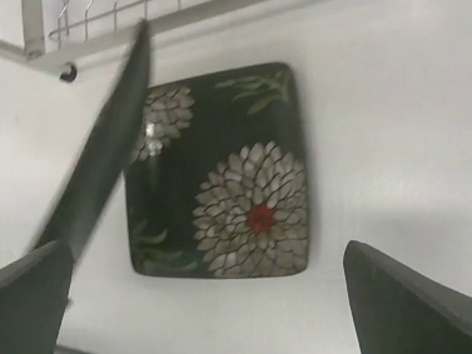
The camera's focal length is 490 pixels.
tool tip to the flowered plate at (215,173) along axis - 0.240 m.
